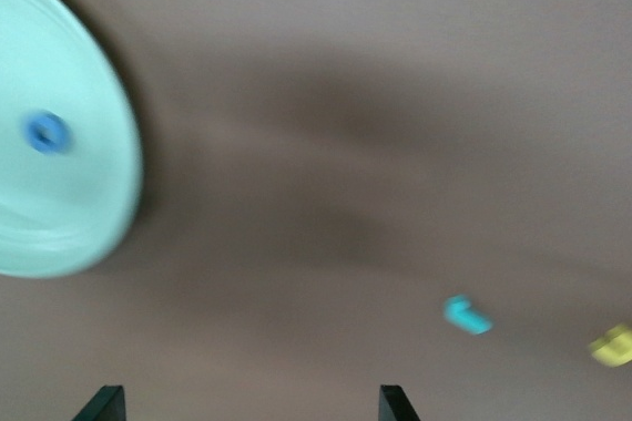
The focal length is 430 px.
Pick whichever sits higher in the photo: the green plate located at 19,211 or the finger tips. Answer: the green plate located at 19,211
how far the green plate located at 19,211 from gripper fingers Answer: 22.5 centimetres
